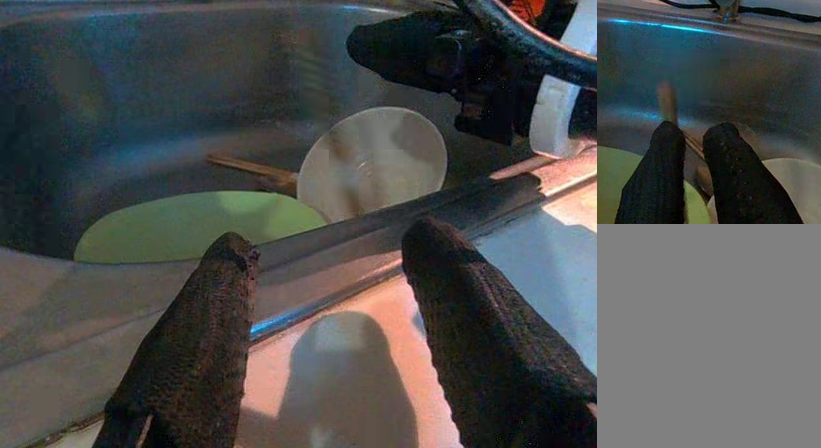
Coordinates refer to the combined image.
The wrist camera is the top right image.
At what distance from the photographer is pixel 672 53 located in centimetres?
34.7

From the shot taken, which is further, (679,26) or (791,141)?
(791,141)

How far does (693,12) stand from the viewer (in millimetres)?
377

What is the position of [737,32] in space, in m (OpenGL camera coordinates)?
(0.038, 0.106, -0.337)

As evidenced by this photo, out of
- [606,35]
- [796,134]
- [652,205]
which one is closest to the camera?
[652,205]

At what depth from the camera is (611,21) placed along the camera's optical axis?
12.68 inches

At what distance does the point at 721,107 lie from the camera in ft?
1.275

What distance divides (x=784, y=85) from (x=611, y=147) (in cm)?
26.4

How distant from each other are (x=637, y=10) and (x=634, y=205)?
340 millimetres

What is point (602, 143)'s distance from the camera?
354 mm

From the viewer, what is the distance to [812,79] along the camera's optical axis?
0.342 m

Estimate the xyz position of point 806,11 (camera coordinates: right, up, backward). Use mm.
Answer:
(148, 154, -395)

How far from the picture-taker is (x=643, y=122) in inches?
15.50

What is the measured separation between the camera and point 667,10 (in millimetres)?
377

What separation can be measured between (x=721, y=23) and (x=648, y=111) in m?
0.176

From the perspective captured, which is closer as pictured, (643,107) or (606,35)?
(606,35)

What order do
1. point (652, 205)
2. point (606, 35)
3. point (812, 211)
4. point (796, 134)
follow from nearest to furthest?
point (652, 205)
point (812, 211)
point (606, 35)
point (796, 134)

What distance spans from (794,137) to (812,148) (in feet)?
0.093

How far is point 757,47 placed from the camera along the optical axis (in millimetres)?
336

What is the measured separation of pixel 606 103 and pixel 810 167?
0.296 metres

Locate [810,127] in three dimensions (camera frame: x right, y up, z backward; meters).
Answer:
(0.142, -0.022, -0.367)

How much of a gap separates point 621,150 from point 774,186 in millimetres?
311

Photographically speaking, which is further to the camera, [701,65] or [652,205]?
[701,65]
